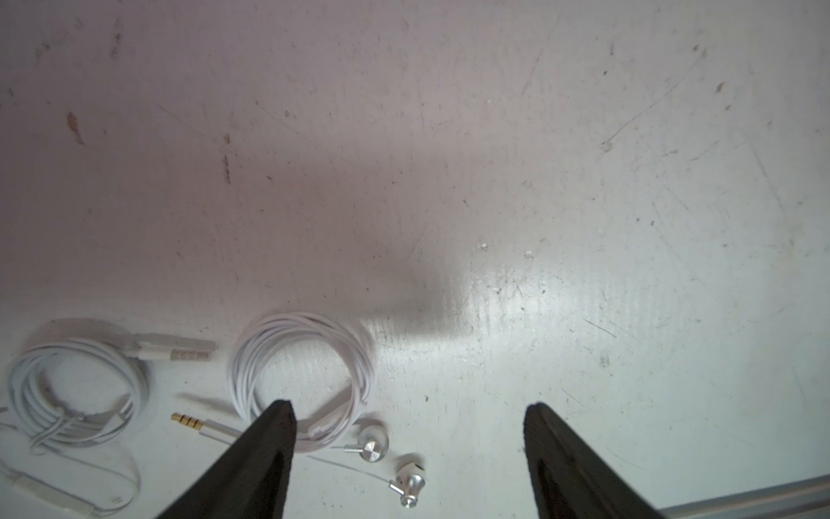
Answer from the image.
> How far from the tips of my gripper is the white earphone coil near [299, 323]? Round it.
Approximately 7 cm
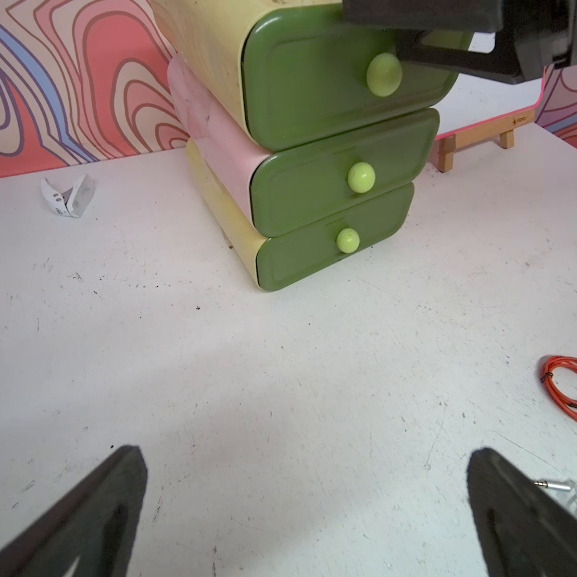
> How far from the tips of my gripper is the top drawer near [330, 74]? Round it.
Approximately 21 cm
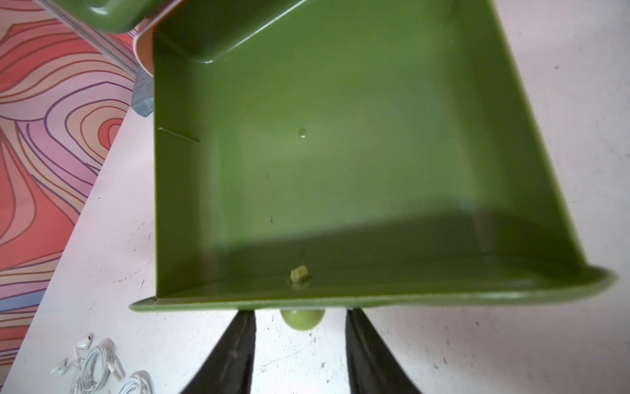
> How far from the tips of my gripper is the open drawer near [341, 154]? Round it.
Approximately 8 cm
